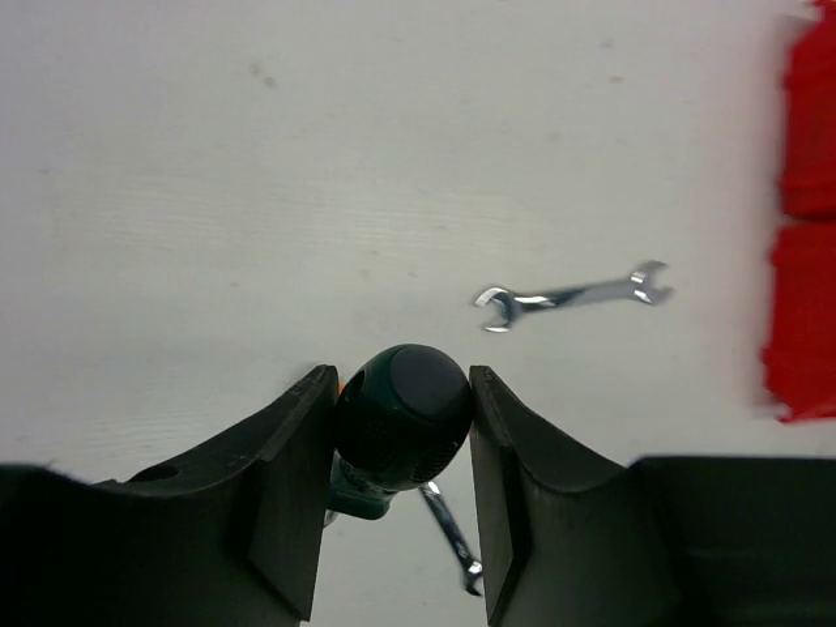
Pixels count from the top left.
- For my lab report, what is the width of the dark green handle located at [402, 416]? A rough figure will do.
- 0.03 m.
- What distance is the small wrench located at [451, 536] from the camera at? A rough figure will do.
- 0.39 m.
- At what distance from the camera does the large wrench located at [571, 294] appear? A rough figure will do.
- 0.41 m.
